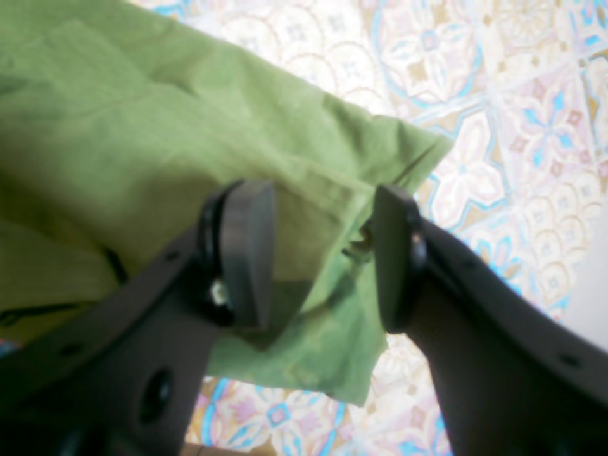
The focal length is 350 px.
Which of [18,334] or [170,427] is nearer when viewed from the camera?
[170,427]

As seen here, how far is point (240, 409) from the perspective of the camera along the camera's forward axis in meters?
0.21

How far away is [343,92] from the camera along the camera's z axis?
0.695 feet

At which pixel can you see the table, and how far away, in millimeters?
(513, 127), 255 millimeters

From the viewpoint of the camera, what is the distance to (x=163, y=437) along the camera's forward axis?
0.247ft

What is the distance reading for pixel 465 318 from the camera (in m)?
0.07

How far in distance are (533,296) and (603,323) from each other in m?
0.09

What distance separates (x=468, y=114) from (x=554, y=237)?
12.9 centimetres

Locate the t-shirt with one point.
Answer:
(102, 127)

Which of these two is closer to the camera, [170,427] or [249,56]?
[170,427]

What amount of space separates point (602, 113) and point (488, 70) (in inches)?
5.04

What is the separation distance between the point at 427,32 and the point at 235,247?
0.720ft

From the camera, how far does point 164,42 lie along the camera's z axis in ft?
0.52

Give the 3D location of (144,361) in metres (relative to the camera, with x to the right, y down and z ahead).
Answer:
(-0.030, 0.025, 0.067)

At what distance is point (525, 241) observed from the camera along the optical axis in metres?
0.27

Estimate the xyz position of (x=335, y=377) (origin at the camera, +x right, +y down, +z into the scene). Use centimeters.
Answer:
(1.8, 8.6, 20.0)

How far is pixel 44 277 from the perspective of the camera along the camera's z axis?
139mm

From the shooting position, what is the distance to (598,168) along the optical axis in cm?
28.6

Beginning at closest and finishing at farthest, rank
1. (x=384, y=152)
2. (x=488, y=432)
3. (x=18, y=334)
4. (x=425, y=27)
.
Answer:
(x=488, y=432) → (x=18, y=334) → (x=384, y=152) → (x=425, y=27)
